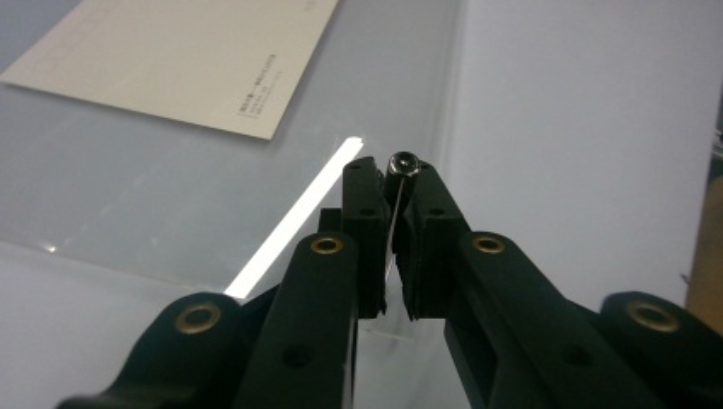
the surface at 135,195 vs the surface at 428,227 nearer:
the surface at 428,227
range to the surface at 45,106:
0.162 m
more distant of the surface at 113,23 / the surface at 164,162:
the surface at 113,23
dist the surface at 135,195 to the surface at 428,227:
0.119 m
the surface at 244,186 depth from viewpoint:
0.147 m
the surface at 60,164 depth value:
0.147 m
